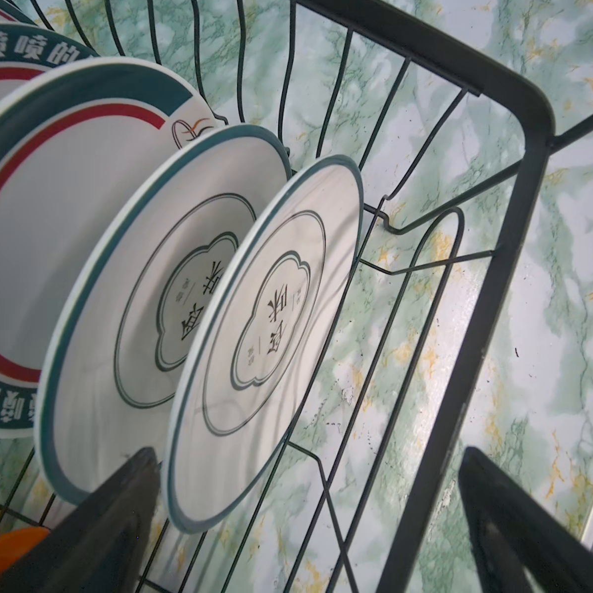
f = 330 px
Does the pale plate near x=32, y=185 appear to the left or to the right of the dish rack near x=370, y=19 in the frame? Left
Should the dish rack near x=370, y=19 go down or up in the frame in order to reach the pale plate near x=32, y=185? Down
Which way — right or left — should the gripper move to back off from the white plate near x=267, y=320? Right
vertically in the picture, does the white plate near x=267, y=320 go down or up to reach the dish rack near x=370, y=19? Up
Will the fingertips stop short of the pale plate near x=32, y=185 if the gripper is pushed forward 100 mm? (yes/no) No
